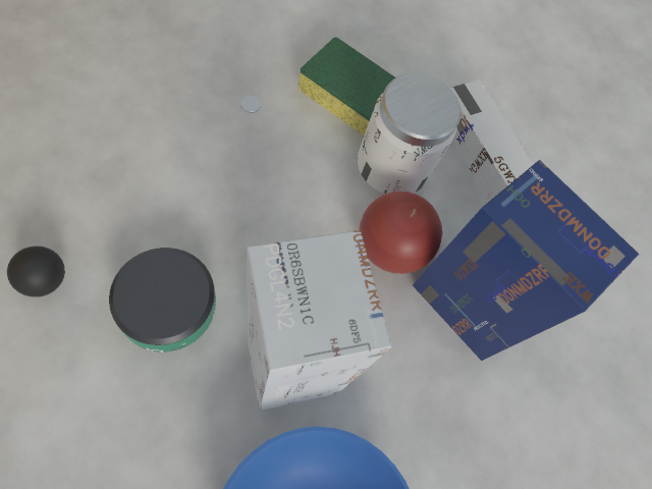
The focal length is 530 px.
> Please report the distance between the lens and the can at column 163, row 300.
437mm
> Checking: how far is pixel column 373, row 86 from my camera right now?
561mm
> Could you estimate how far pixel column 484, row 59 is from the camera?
644mm
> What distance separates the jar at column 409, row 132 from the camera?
455mm
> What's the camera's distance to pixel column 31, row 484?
403mm
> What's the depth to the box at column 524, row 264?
363mm
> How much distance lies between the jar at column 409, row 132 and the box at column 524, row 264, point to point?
157mm
